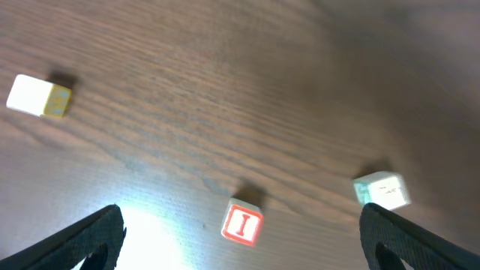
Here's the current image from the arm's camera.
Give me the fingertip distance to the cube at (380, 188). Answer: 0.192 meters.
Would you say the block at (39, 97) is left or right of the gripper? Answer: Left, as far as I can tell.
If we only count the gripper's forward direction, how far is the block at (39, 97) from the fingertips? Answer: I'd say 0.136 meters.
How much higher or lower than the tool line is the block at (39, 97), as seen by the wrist camera? Answer: Jog 0.011 meters up.
